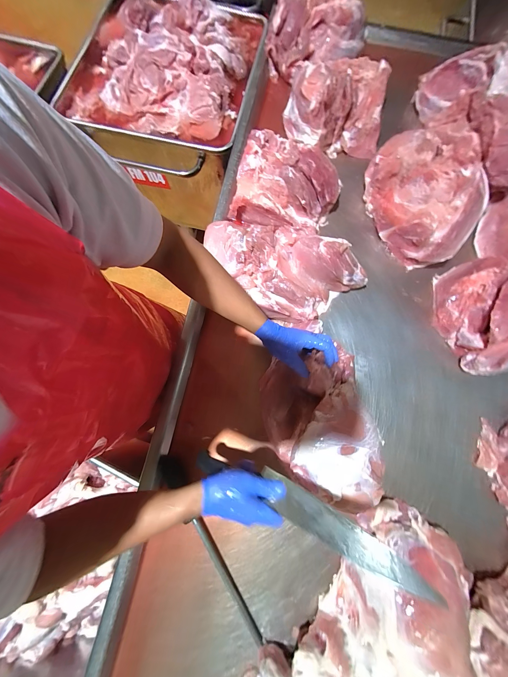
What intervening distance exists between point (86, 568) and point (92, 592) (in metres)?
0.697

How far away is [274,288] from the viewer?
0.519 meters

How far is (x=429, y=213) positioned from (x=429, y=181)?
0.103 m

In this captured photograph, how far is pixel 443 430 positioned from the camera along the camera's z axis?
520 mm

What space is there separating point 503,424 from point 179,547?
74.5 cm

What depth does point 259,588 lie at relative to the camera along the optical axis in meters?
0.464

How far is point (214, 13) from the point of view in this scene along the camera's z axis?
884 mm

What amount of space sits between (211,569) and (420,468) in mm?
486

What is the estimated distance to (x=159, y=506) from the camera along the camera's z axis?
0.329 metres

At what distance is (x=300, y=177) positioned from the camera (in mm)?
516

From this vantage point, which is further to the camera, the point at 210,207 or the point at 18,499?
the point at 210,207

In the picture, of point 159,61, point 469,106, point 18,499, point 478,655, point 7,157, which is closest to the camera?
point 7,157

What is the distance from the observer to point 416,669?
354 mm

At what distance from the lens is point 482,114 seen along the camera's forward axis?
50.2 centimetres

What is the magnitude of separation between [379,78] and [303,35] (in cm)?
23.7

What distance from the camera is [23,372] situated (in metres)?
0.163

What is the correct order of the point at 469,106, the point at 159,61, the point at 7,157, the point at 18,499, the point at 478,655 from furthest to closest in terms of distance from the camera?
the point at 159,61, the point at 469,106, the point at 478,655, the point at 18,499, the point at 7,157

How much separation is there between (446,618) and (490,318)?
52.0 centimetres

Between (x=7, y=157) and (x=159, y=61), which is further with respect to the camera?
(x=159, y=61)

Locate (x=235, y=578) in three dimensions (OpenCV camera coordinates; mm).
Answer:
(-38, 482, 467)

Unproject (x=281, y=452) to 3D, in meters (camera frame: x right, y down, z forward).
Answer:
(0.053, 0.224, 0.455)

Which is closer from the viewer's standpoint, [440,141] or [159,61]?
[440,141]

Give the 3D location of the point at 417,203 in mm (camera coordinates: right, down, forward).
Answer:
(373, -307, 529)
